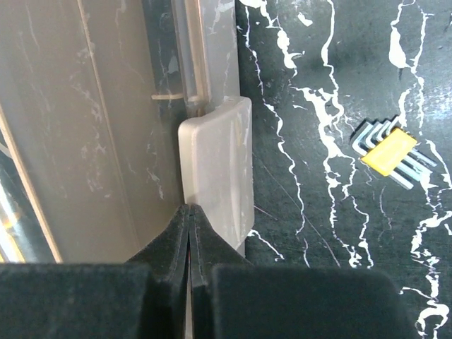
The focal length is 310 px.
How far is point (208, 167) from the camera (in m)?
0.15
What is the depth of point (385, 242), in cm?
26.9
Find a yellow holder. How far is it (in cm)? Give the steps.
Location: (383, 158)
Opposite edges: (380, 142), (401, 161)
Size in pixels = √((401 − 380)² + (161 − 142)²) = 28 px
True size ≈ 2.0 cm
Depth = focal length × true size / size in pixels = 310 × 2.0 / 28 = 22.1 cm
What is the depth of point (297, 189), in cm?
28.0
